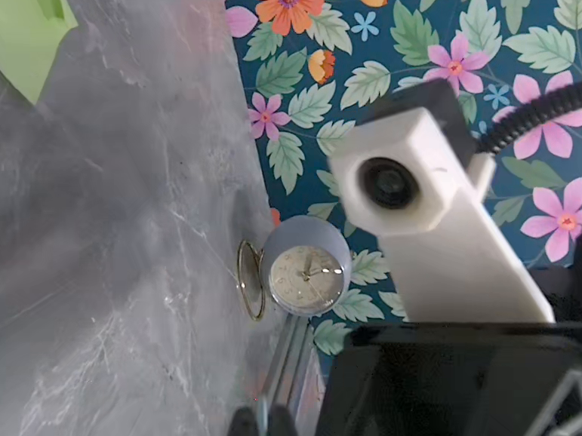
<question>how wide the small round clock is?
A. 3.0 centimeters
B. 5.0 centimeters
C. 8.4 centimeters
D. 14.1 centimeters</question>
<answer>C</answer>
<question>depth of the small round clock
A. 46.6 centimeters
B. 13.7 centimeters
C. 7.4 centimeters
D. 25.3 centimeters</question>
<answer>A</answer>
